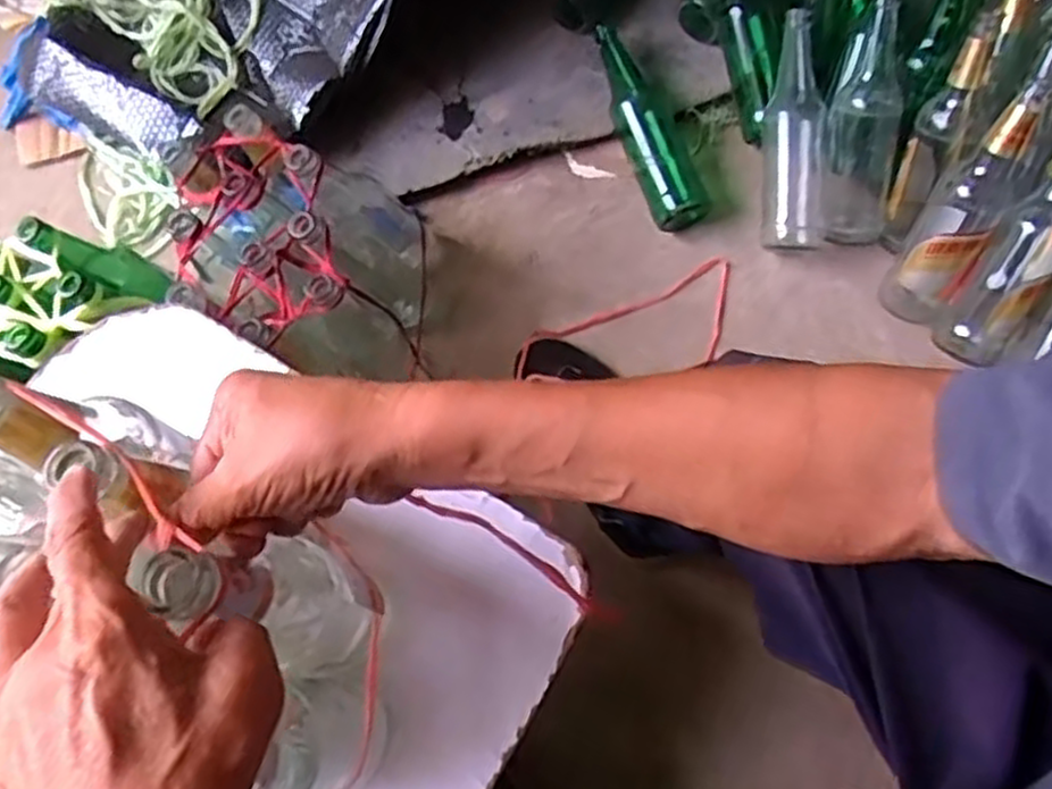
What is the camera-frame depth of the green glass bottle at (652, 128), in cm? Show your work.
Edges: (603, 25), (688, 229)
Physical span parallel to the image plane ≈ 26.2 cm
Span in pixels = √((688 - 603)² + (229 - 25)²) = 221 px
Focal length ≈ 830 px
Distance = focal length · physical span / span in pixels = 830 · 26.2 / 221 = 98.4 cm
